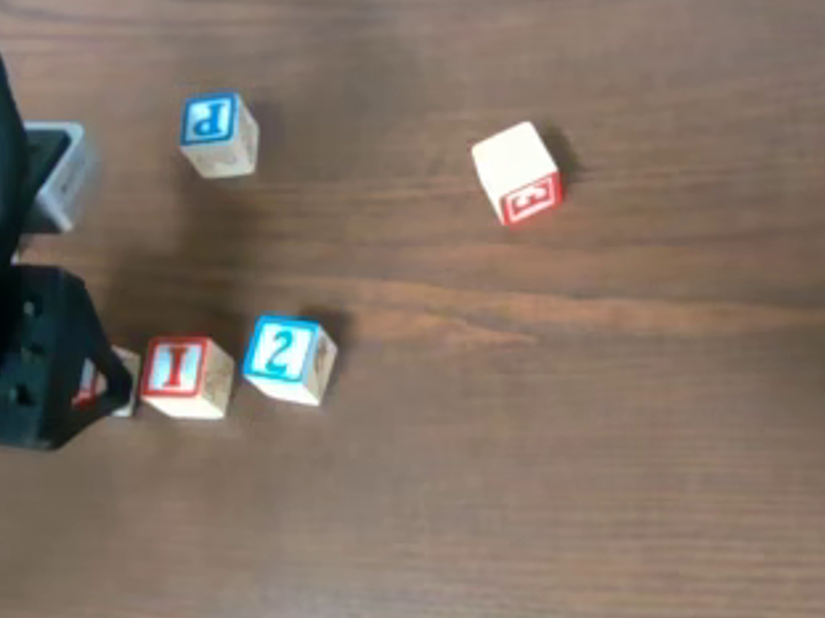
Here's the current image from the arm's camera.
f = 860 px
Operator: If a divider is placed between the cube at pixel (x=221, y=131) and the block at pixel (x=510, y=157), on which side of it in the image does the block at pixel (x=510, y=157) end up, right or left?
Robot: Right.
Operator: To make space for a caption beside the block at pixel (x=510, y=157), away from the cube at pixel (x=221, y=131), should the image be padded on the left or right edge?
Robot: Right.
